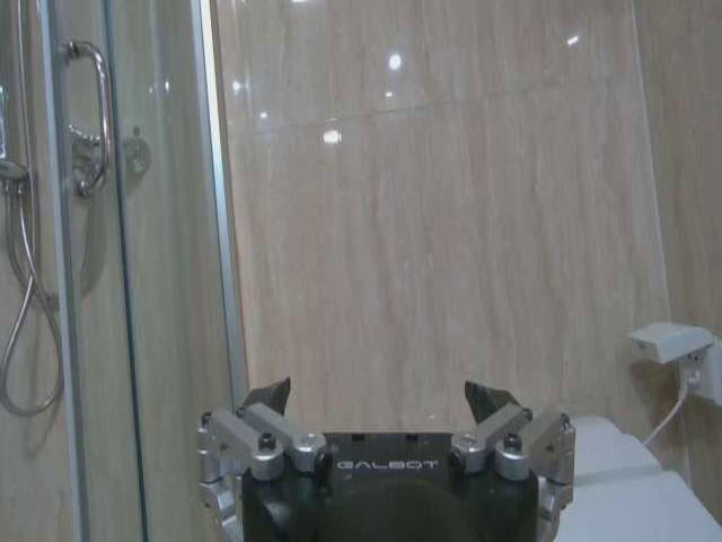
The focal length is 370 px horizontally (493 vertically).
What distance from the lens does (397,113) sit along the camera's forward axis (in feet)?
3.00

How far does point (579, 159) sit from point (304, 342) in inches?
29.91

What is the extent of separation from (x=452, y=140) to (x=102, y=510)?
85.3cm

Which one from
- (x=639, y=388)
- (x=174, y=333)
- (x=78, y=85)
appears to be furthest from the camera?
(x=639, y=388)

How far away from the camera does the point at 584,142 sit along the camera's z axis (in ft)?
2.96

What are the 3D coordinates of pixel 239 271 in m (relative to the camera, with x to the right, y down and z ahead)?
(-0.295, -0.009, 0.883)

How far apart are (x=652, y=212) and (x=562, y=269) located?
24.6 cm

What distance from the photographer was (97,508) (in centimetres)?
40.0

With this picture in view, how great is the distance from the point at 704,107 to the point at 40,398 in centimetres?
148.9

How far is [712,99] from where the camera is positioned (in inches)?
29.38

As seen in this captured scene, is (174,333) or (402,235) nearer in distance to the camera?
(174,333)

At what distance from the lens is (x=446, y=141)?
0.91 metres

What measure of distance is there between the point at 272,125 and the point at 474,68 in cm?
52.4

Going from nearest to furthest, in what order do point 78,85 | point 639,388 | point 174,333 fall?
point 78,85, point 174,333, point 639,388

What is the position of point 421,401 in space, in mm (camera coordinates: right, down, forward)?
(138, 216, 840)

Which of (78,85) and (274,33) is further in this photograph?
(274,33)

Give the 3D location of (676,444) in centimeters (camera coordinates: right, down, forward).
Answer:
(69.7, 27.7, 79.2)

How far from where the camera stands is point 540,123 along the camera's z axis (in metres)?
0.91

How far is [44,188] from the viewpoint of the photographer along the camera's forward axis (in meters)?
0.80

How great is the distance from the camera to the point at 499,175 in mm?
905

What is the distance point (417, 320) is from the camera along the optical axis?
0.87 meters

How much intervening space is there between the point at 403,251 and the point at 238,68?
1.778 ft
